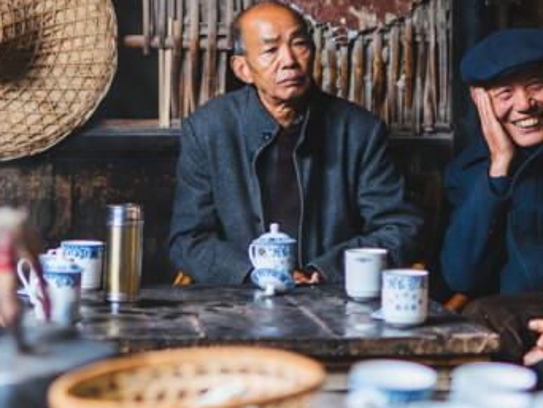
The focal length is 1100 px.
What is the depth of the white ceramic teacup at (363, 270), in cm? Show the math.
Endpoints: (365, 247), (365, 300)
Actual size ≈ 15.2 cm
Apparent size = 300 − 247 = 53 px
Depth = focal length × actual size / apparent size = 1100 × 15.2 / 53 = 315.5 cm
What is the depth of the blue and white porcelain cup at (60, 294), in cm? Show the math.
Endpoints: (54, 255), (66, 326)
Actual size ≈ 18.3 cm
Apparent size = √((66 − 54)² + (326 − 255)²) = 72 px
Depth = focal length × actual size / apparent size = 1100 × 18.3 / 72 = 279.6 cm
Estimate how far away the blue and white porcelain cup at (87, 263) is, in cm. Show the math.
Endpoints: (85, 239), (85, 291)
Actual size ≈ 15.0 cm
Apparent size = 291 − 239 = 52 px
Depth = focal length × actual size / apparent size = 1100 × 15.0 / 52 = 317.3 cm
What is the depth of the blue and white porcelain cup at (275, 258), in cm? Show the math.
Endpoints: (272, 223), (272, 294)
Actual size ≈ 20.9 cm
Apparent size = 294 − 223 = 71 px
Depth = focal length × actual size / apparent size = 1100 × 20.9 / 71 = 323.8 cm
